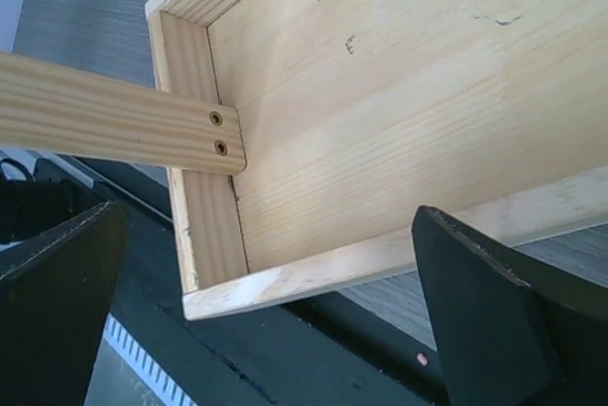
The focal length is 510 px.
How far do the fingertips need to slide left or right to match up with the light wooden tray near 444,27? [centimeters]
9.2 cm right

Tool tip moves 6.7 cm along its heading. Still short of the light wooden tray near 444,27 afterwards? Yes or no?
Yes

